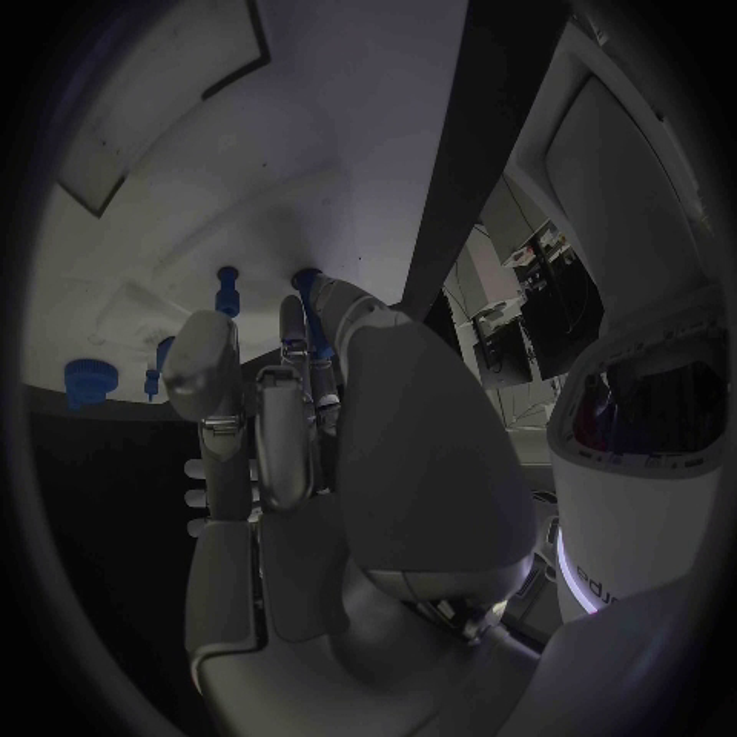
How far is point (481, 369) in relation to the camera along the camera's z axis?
160.9cm

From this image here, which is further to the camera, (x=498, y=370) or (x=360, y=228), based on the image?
(x=498, y=370)

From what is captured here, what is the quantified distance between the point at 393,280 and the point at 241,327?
0.463 feet

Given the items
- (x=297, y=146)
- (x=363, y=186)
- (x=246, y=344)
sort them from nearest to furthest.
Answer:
1. (x=297, y=146)
2. (x=363, y=186)
3. (x=246, y=344)

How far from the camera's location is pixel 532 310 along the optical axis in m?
0.89

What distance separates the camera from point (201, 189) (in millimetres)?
57

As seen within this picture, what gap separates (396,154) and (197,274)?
0.375 feet

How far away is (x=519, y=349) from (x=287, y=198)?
1.62 m

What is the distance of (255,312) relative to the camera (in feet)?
0.48

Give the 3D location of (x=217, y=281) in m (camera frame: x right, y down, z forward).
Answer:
(-0.085, -0.041, 0.099)

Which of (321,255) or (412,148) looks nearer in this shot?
(412,148)

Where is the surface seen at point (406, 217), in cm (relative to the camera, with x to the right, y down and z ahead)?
(2.8, -7.9, 11.9)

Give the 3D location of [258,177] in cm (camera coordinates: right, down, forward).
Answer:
(-4.4, -6.4, 6.6)

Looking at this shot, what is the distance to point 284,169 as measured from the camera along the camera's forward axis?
0.07 metres

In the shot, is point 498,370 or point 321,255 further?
point 498,370

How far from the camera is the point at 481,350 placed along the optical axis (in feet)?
5.25

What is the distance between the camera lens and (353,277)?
0.15 m

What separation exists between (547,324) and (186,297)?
124.1 cm

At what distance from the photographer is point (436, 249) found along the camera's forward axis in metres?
0.17

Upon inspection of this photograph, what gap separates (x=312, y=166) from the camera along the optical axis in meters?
0.07

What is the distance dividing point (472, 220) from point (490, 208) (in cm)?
100.4

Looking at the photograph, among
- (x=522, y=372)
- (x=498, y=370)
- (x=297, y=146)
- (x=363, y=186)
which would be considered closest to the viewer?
(x=297, y=146)

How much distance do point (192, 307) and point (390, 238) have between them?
0.14m
